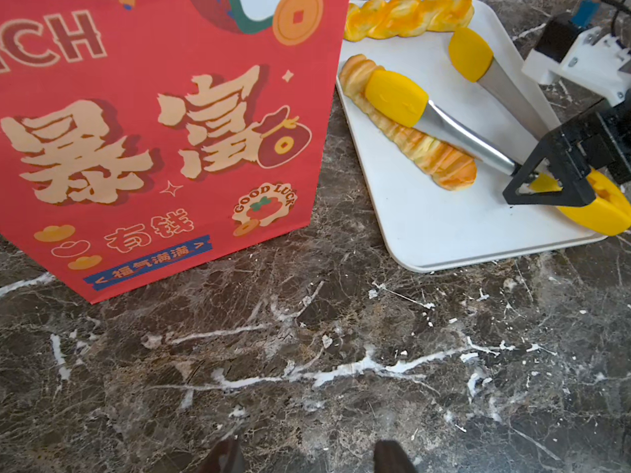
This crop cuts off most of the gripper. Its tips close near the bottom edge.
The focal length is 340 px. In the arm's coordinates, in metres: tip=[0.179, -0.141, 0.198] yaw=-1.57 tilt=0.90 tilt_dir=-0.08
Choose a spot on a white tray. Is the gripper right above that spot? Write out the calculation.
White tray: pixel (443, 228)
Spot straight below the gripper: (282, 437)
Gap right in the image ≈ 0.165 m
Gap up in the image ≈ 0.186 m
Image right, in the arm's axes = (cos(yaw), sin(yaw)) = (cos(-1.57), sin(-1.57)) = (0.001, -1.000)
Image up, in the arm's axes = (-sin(yaw), cos(yaw)) = (1.000, 0.001)
Move = gap right × image right + gap up × image up = 0.165 × (0.001, -1.000) + 0.186 × (1.000, 0.001) = (0.186, -0.165) m
New position = tip + move = (0.179, -0.141) + (0.186, -0.165) = (0.365, -0.306) m
Distance to move = √(0.186² + (-0.165)²) = 0.249 m
Lined up (within 0.02 m)? 0.249 ≥ 0.02, so no
